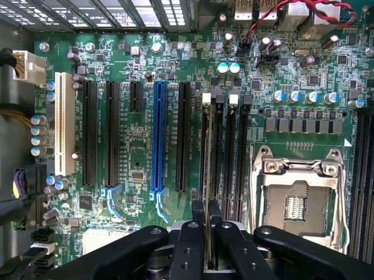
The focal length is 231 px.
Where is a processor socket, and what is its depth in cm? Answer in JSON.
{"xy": [294, 200], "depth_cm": 19.0}
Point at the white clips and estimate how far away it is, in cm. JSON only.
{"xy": [205, 98], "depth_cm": 17.6}
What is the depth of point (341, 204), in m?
0.184
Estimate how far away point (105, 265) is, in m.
0.078
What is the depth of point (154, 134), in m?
0.192
